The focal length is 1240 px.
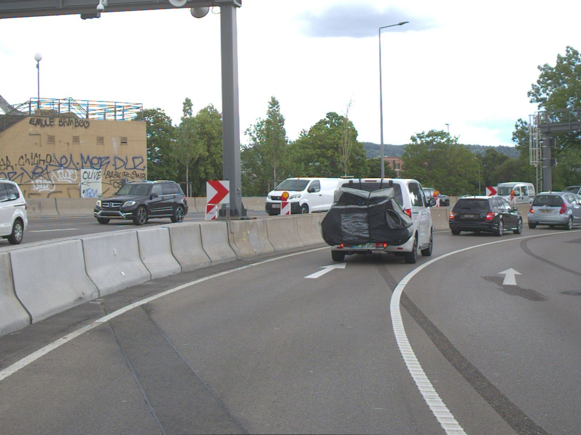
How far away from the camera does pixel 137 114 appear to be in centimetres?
6254

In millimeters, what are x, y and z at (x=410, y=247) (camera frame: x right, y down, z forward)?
(2505, 626, 26100)

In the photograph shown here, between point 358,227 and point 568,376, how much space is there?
14.5 meters

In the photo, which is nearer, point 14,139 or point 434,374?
point 434,374

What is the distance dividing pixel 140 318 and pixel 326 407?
21.2 feet

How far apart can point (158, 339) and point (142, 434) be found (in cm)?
499

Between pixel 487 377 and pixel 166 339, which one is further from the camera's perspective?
pixel 166 339

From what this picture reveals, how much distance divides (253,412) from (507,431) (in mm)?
1795

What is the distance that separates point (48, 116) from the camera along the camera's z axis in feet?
188

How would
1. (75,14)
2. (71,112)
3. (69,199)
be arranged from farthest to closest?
1. (71,112)
2. (69,199)
3. (75,14)

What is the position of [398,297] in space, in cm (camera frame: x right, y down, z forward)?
(165, 120, 1895)

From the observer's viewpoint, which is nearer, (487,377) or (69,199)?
(487,377)

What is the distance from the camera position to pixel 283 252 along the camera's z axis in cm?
3004

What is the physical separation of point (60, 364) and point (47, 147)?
155 feet

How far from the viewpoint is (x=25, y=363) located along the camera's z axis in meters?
11.2

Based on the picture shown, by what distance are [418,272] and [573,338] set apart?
34.6ft

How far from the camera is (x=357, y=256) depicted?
26877 mm

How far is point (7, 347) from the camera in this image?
12268mm

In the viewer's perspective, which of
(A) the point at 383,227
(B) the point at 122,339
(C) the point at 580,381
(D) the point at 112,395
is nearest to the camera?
(D) the point at 112,395

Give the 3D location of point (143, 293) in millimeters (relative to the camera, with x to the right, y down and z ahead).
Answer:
(-2200, 1139, 18677)

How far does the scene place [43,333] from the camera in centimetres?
1345

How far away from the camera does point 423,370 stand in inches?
434

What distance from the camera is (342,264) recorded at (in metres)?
26.3
